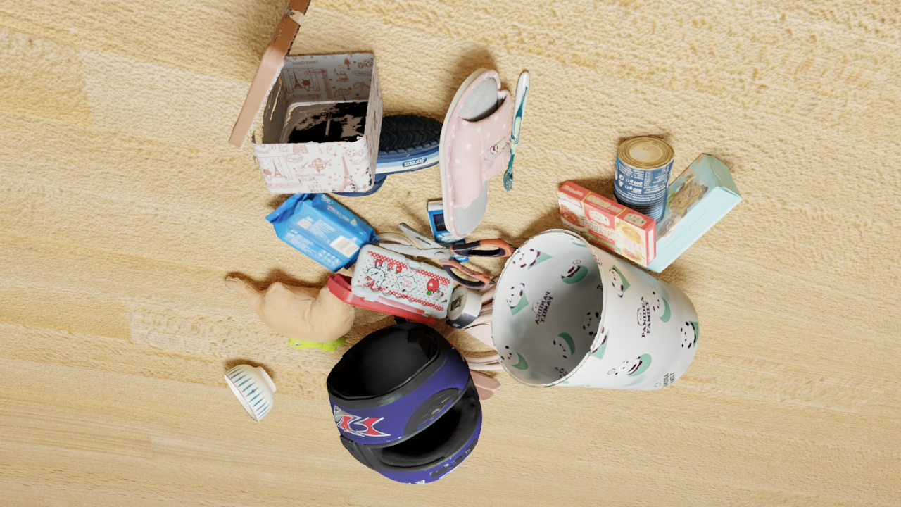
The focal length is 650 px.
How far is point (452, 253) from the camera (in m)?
1.000
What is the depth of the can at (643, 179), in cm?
89.5
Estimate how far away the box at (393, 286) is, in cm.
104.0
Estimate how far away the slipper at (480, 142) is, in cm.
86.1
